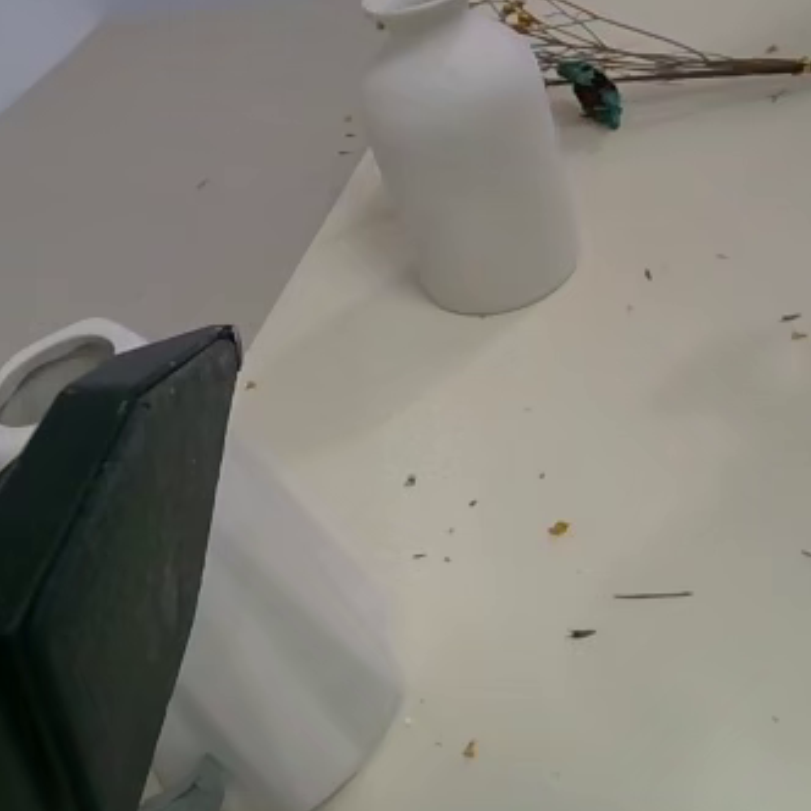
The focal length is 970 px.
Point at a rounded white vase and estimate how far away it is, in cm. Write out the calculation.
Location: (462, 130)
Opposite edges: (378, 162), (549, 114)
Apparent span = √((549 - 378)² + (162 - 114)²) = 178 px
True span ≈ 7.4 cm
Distance = focal length · true span / apparent span = 970 · 7.4 / 178 = 40.3 cm
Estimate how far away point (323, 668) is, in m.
0.26
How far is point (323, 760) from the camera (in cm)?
27.0
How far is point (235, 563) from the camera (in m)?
0.24
